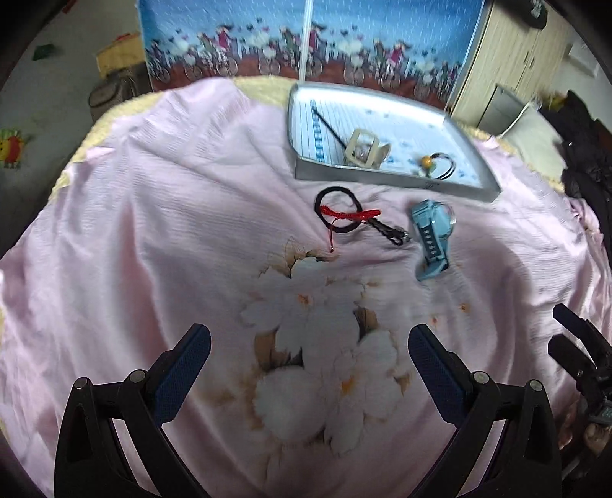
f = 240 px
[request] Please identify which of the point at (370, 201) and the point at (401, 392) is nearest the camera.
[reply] point at (401, 392)
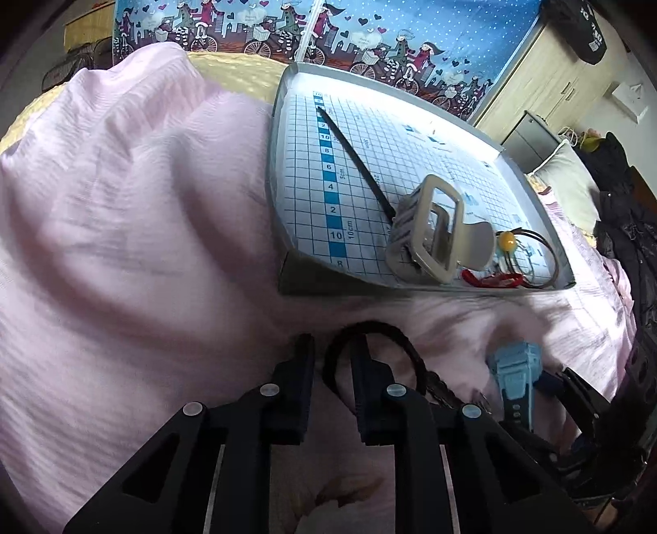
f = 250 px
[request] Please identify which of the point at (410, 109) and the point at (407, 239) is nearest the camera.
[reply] point at (407, 239)
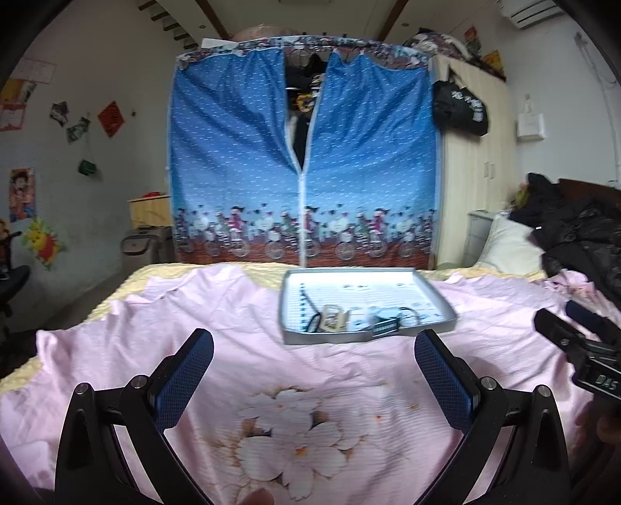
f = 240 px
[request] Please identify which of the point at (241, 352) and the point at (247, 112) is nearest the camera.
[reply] point at (241, 352)
